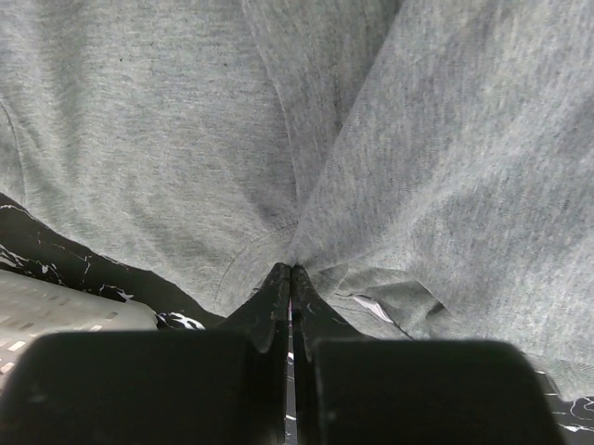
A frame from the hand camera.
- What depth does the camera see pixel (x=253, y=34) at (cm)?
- 11.7 centimetres or so.
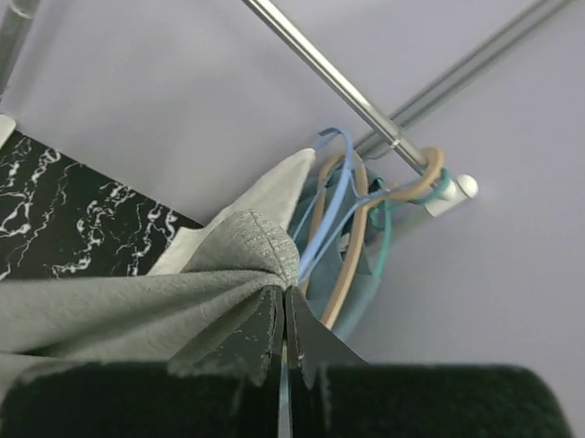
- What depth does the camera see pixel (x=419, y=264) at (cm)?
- 49.6 centimetres or so.
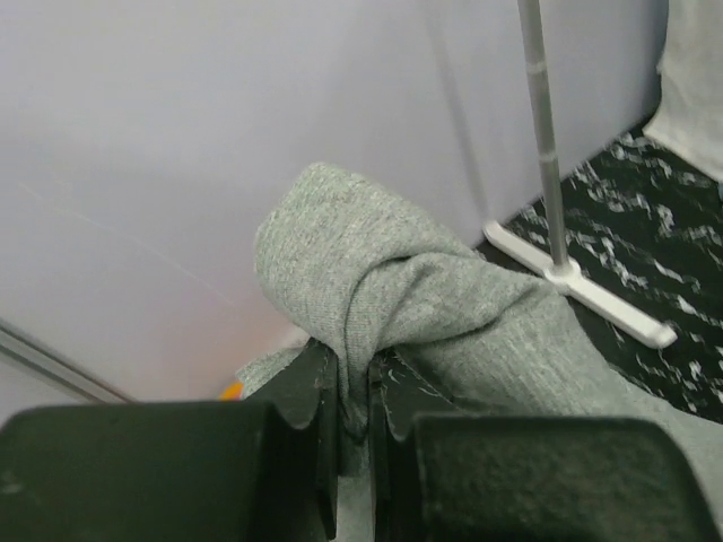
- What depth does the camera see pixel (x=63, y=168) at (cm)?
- 49.7 centimetres or so.
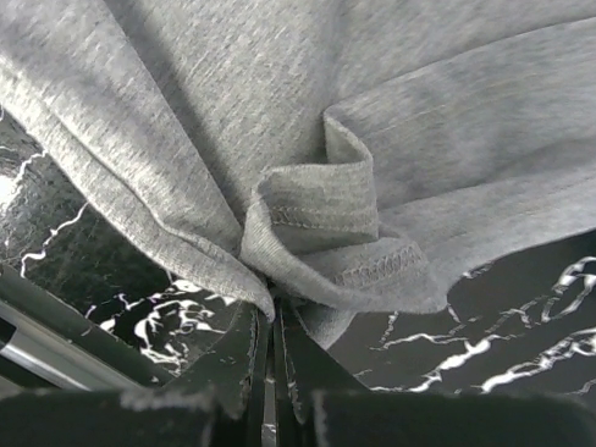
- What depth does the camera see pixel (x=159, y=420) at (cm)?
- 3.7 centimetres or so.
